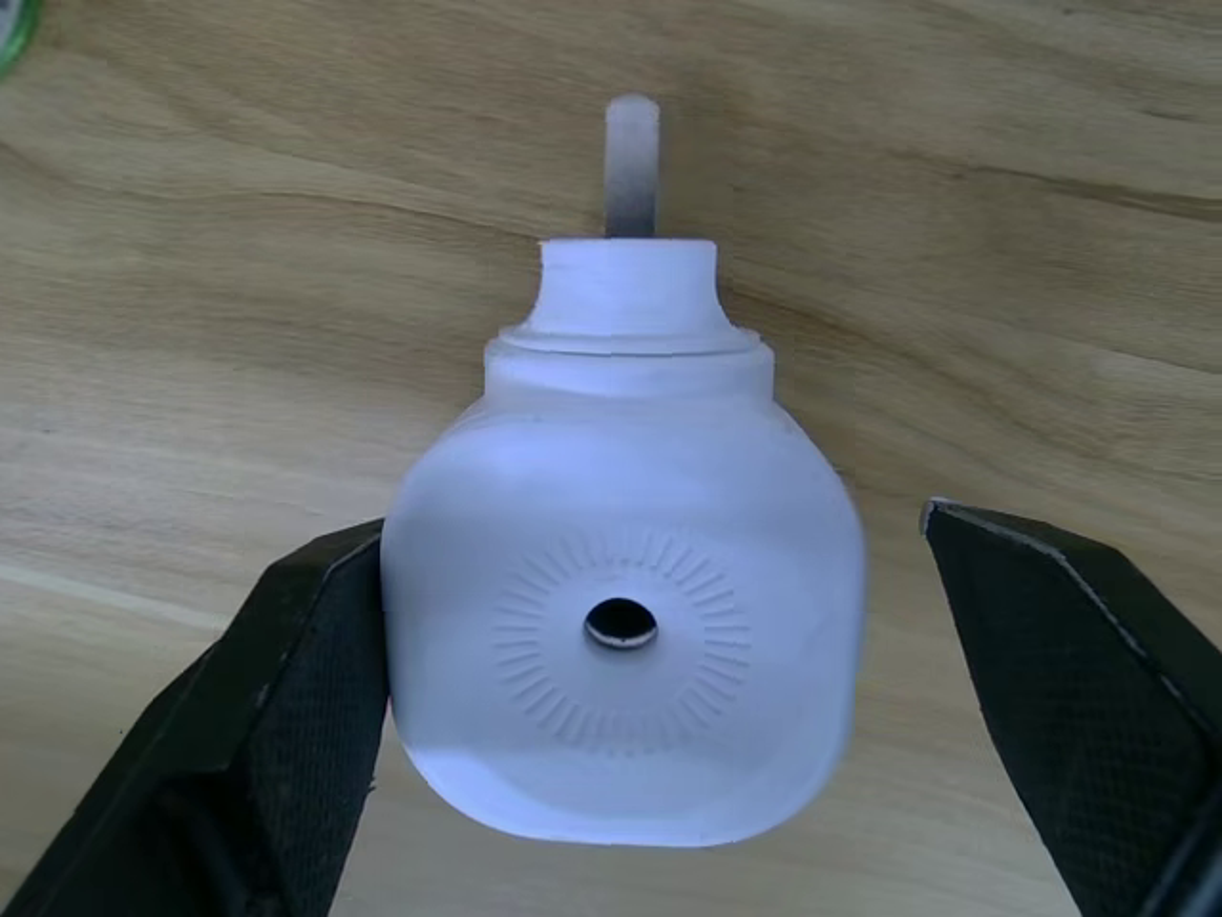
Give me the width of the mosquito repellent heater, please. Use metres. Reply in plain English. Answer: The mosquito repellent heater: about 0.048 metres.
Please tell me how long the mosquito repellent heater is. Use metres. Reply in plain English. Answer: Approximately 0.089 metres.
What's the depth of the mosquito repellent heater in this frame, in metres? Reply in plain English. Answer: That's 0.086 metres.
